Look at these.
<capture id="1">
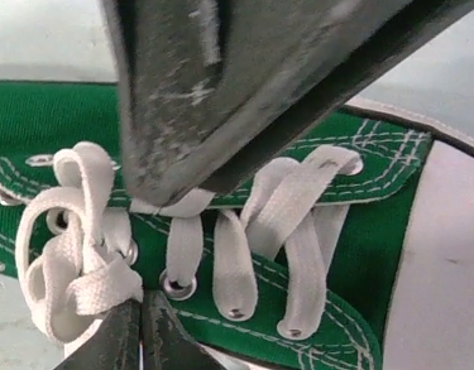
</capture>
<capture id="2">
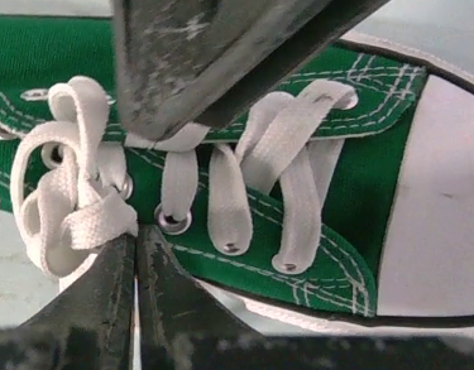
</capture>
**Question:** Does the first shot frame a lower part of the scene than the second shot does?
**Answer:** No.

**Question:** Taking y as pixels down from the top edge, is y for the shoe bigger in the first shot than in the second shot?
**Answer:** Yes.

